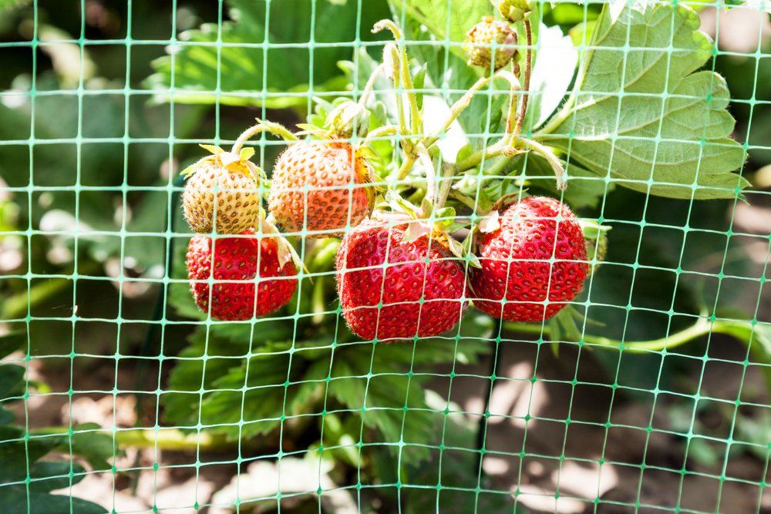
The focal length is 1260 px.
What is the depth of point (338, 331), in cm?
42.0
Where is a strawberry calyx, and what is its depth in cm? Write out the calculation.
Pixel: (431, 225)
Edges: (385, 199), (479, 264)
Apparent size = √((479 - 385)² + (264 - 199)²) = 114 px
True size ≈ 3.1 cm
Depth = focal length · true size / apparent size = 1260 · 3.1 / 114 = 34.3 cm
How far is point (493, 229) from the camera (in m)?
0.347
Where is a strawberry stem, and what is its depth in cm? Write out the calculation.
Pixel: (654, 343)
Edges: (508, 329), (753, 331)
Apparent size = √((753 - 508)² + (331 - 329)²) = 245 px
True size ≈ 8.4 cm
Depth = focal length · true size / apparent size = 1260 · 8.4 / 245 = 43.2 cm
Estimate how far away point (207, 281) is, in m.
0.342
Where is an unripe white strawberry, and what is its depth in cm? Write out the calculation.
Pixel: (222, 193)
Edges: (210, 232), (233, 153)
Apparent size = √((233 - 210)² + (232 - 153)²) = 82 px
True size ≈ 2.2 cm
Depth = focal length · true size / apparent size = 1260 · 2.2 / 82 = 33.8 cm
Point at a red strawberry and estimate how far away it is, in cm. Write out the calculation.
Pixel: (398, 283)
Edges: (338, 254), (462, 313)
Apparent size = √((462 - 338)² + (313 - 254)²) = 137 px
True size ≈ 3.8 cm
Depth = focal length · true size / apparent size = 1260 · 3.8 / 137 = 34.9 cm
